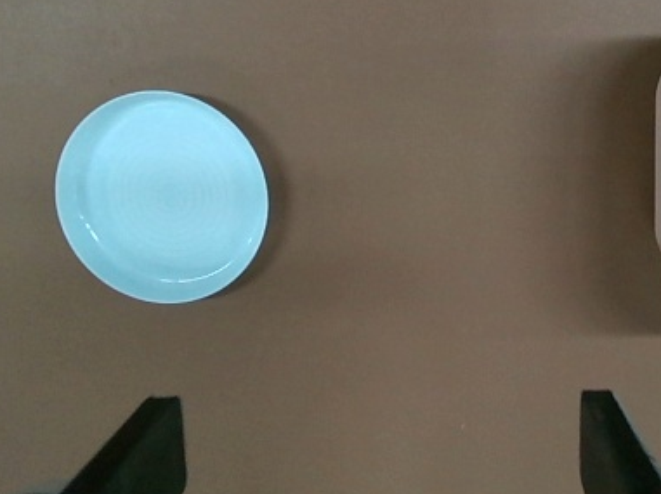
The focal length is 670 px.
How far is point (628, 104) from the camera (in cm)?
55.6
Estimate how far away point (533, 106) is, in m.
0.561
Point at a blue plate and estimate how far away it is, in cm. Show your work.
Position in the image: (163, 193)
Endpoints: (84, 120), (239, 274)
Size in pixels = sqrt((239 - 84)**2 + (274 - 120)**2) = 218 px
Actual size ~ 18.7 cm
Distance = focal length * actual size / size in pixels = 670 * 18.7 / 218 = 57.5 cm
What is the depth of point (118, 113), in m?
0.576
